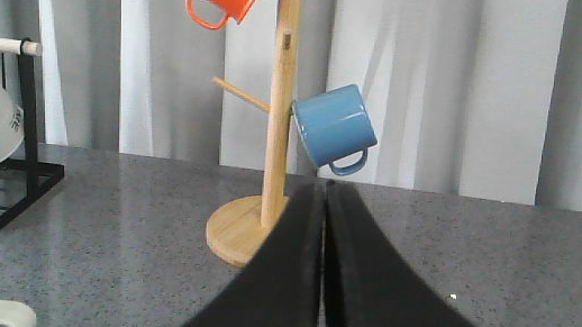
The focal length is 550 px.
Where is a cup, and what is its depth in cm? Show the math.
Position in the image: (334, 126)
Edges: (303, 144), (369, 121)
Size in pixels = √((369 − 303)² + (144 − 121)²) = 70 px
Actual size ≈ 6.7 cm
Depth = focal length × actual size / size in pixels = 550 × 6.7 / 70 = 52.6 cm
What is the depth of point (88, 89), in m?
0.743
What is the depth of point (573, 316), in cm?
50.4
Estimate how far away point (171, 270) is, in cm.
51.1
